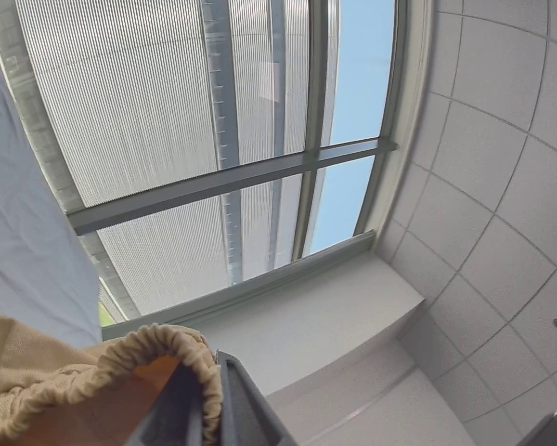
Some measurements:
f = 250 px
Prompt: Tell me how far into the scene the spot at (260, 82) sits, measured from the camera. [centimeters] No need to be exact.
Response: 134 cm

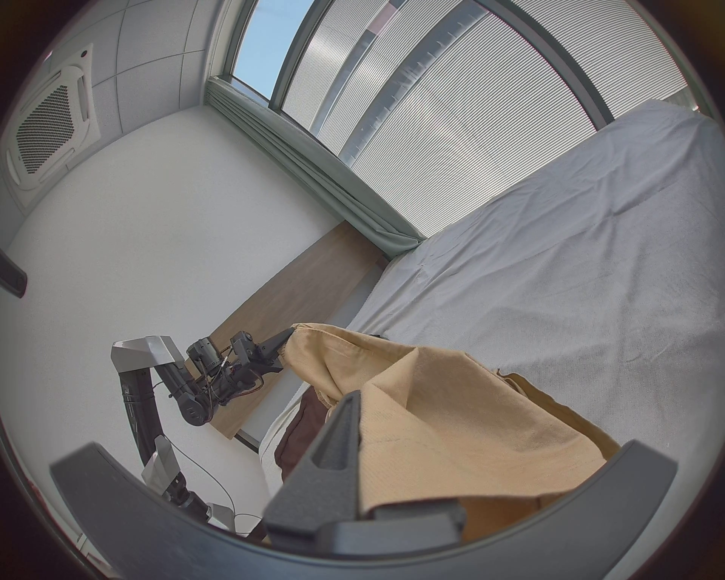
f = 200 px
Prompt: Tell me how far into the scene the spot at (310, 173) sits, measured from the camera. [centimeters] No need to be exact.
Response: 123 cm

